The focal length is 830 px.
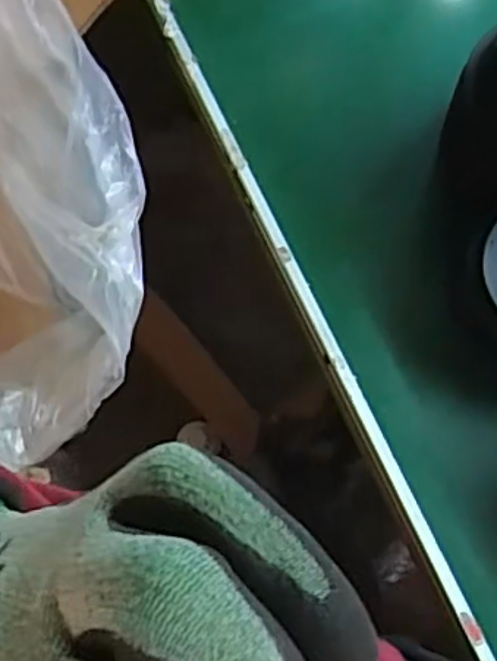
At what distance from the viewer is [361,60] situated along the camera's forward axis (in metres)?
0.707

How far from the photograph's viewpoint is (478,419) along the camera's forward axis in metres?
0.601

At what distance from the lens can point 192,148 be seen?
1451 millimetres

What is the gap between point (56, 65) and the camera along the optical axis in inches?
23.13

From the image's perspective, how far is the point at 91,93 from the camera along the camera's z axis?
58.3cm

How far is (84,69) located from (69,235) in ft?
0.383

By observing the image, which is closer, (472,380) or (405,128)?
(472,380)

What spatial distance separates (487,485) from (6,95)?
462 millimetres

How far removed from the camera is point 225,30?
73.8 cm

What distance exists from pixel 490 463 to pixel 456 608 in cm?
10.5

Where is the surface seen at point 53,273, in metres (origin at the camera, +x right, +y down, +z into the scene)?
(-0.144, -0.042, 0.613)

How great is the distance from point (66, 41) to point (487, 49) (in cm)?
28.9

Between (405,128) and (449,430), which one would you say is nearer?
(449,430)

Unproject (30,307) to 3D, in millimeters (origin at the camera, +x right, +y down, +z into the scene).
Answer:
(-174, -19, 662)

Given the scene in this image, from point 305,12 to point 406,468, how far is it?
15.60 inches

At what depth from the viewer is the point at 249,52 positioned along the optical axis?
73.2cm

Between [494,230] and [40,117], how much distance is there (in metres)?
0.345

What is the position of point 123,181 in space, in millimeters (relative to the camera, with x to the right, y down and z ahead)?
(-91, -109, 604)

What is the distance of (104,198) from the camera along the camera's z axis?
1.974 feet

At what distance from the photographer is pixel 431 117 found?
2.222 feet
